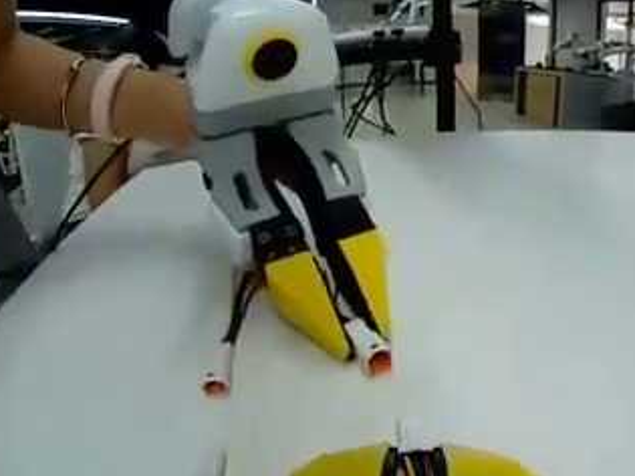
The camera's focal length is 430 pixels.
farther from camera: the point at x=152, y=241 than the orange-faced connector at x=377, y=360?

yes

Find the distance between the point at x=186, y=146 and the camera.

Seen from the camera, the point at x=186, y=146 lies at a depth of 10.2 inches.

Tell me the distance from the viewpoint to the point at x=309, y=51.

The scene depth at the point at x=309, y=51 is 7.8 inches.

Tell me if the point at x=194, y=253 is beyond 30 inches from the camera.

no

